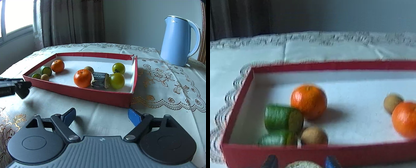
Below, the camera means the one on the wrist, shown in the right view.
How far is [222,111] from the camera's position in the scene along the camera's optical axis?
0.295 metres

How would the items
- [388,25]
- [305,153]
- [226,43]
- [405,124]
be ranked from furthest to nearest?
[388,25], [226,43], [405,124], [305,153]

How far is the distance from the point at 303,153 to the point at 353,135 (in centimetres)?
8.1

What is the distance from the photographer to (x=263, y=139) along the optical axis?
0.206 m

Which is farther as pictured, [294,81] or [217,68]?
[217,68]

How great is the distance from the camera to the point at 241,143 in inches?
9.20

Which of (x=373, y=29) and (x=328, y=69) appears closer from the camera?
(x=328, y=69)

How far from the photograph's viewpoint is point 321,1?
122.6 cm

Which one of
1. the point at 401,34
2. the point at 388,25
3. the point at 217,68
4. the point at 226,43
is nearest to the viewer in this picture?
the point at 217,68

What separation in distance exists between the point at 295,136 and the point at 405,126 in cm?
12.0

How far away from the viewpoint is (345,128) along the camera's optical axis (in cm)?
25.9

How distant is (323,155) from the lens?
0.618ft

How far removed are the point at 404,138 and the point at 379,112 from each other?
0.057 metres

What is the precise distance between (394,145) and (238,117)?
172 millimetres

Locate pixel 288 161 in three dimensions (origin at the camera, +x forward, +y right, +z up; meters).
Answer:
(0.190, -0.021, -0.067)

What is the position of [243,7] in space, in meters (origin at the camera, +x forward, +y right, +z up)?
(1.170, -0.381, 0.428)

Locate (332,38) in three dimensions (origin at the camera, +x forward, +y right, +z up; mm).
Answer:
(610, 52, 124)

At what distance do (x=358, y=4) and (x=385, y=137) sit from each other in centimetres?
108.0

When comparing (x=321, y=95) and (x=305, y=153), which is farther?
(x=321, y=95)

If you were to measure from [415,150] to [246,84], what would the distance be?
0.229 m

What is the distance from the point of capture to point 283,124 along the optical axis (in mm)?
231

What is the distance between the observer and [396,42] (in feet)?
1.997

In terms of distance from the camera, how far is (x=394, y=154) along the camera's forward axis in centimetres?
19.5
